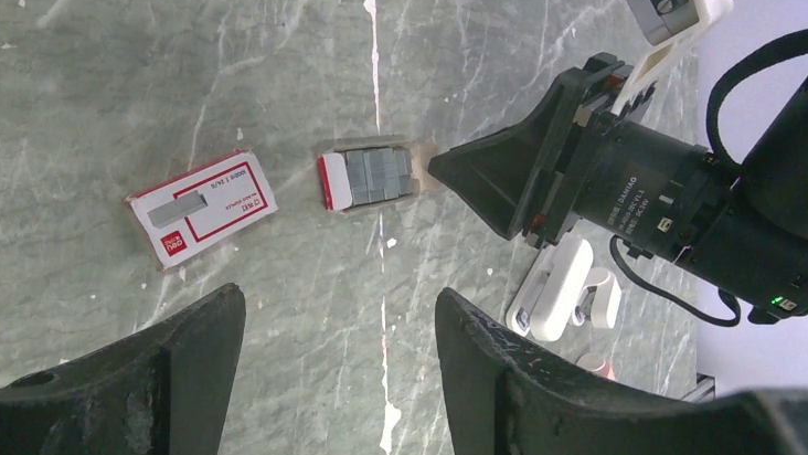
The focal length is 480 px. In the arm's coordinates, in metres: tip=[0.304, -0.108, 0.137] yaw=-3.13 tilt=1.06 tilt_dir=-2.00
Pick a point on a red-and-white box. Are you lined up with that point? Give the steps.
Red-and-white box: at (213, 200)
Spot straight below the gripper: (198, 270)
Gap right in the image ≈ 0.001 m
Gap up in the image ≈ 0.037 m
Image right, in the arm's axes = (cos(yaw), sin(yaw)) = (cos(-3.13), sin(-3.13)) = (-1.000, -0.012)
Image up, in the arm's axes = (-sin(yaw), cos(yaw)) = (0.012, -1.000)
Move = gap right * image right + gap up * image up = 0.001 * (-1.000, -0.012) + 0.037 * (0.012, -1.000) = (-0.001, -0.037) m
New position = tip + move = (0.304, -0.108) + (-0.001, -0.037) = (0.303, -0.145) m
Distance to move = sqrt((-0.001)^2 + (-0.037)^2) = 0.037 m
Lined up (within 0.02 m)? 0.037 >= 0.02, so no
